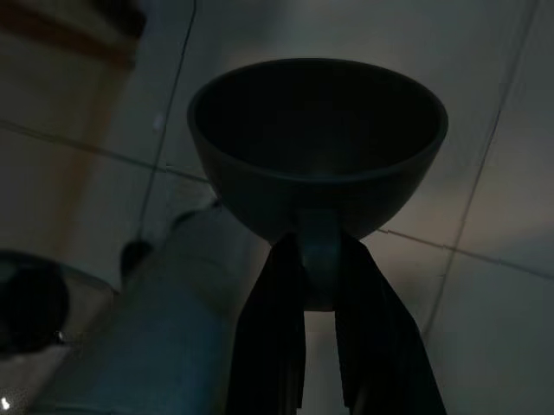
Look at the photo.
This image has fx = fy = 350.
[INFO] the dark rounded cup at pixel 319,143 range from camera (mm): 169
[INFO] depth reading for point 129,202 (mm): 649
[INFO] point 301,261 to the dark rounded cup at pixel 319,143 straight line (mm): 94
[INFO] point 312,265 distance from viewpoint (mm): 85
[INFO] point 393,187 vs point 399,240 farther: point 399,240
[INFO] range to point 330,303 (mm): 88
